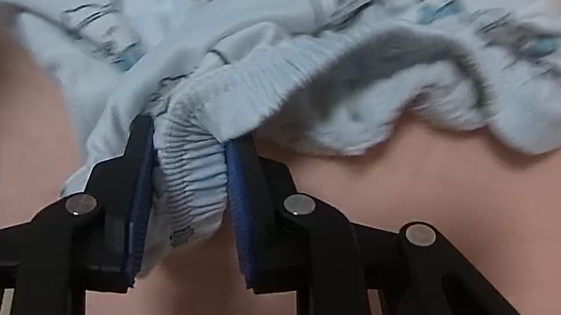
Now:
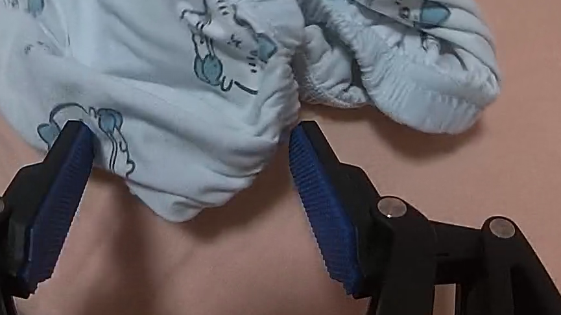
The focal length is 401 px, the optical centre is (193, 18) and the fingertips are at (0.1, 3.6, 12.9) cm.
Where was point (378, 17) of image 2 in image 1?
[493, 41]
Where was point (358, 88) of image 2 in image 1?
[477, 114]
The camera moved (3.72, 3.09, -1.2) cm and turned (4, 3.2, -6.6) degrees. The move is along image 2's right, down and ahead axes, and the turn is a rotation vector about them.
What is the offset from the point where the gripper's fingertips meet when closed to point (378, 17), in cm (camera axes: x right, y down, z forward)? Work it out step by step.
In image 1: (493, 41)
Lens distortion: too large to triangulate
Estimated depth ≈ 13.2 cm
Right of the camera ≈ 6.6 cm
Down from the camera ≈ 0.0 cm
From the fingertips = (right, down, depth) - fingertips = (6.6, 0.0, 13.2) - (0.1, 3.6, 12.9) = (6.5, -3.6, 0.3) cm
Between the fingers? no
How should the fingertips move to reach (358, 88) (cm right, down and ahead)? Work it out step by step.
In image 1: (477, 114)
Lens distortion: too large to triangulate
Estimated depth ≈ 13.7 cm
Right of the camera ≈ 6.1 cm
Down from the camera ≈ 2.6 cm
From the fingertips = (right, down, depth) - fingertips = (6.1, 2.6, 13.7) - (0.1, 3.6, 12.9) = (6.0, -1.0, 0.8) cm
Between the fingers? no
